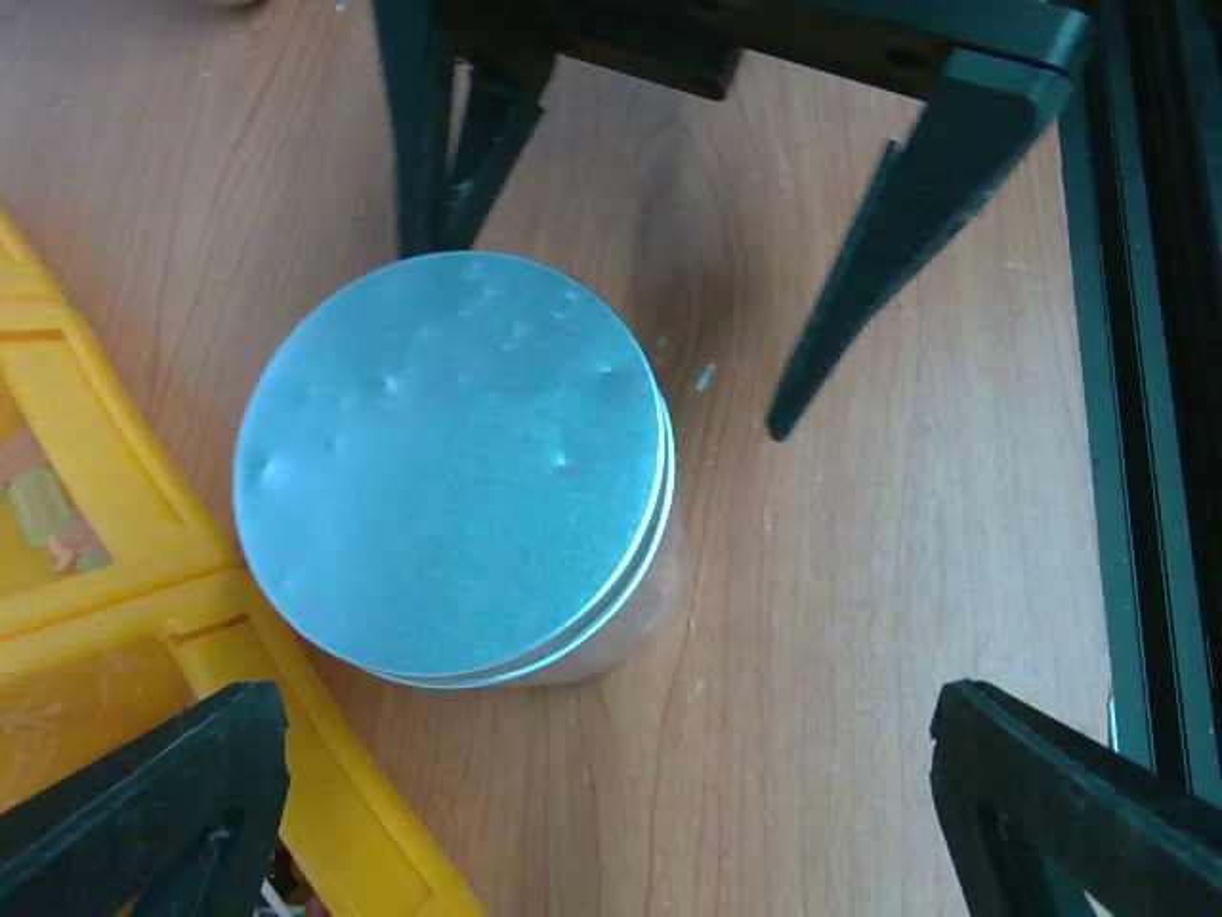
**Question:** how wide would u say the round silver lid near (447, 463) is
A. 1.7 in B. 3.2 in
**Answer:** B.

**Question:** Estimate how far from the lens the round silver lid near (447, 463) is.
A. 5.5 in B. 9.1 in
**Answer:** A.

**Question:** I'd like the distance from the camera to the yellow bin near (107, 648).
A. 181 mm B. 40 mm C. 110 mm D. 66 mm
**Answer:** A.

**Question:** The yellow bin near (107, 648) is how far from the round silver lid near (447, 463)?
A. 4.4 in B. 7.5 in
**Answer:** A.

